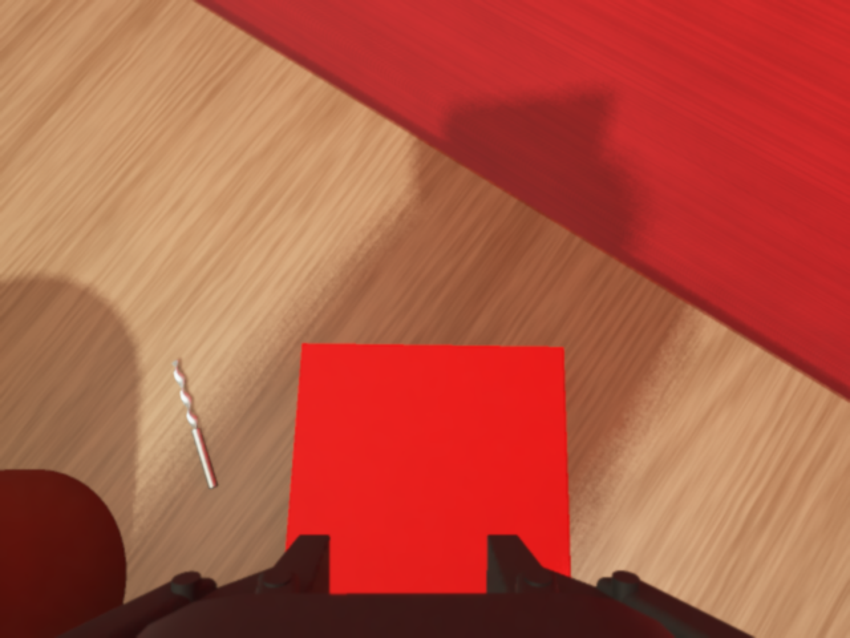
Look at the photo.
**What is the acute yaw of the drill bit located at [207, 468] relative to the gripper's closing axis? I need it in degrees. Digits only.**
67

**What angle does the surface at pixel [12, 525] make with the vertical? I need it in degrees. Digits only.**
1

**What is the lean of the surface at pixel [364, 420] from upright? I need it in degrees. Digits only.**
90

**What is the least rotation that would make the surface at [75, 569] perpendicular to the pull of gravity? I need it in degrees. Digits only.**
88

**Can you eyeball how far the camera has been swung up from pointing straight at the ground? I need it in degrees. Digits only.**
14

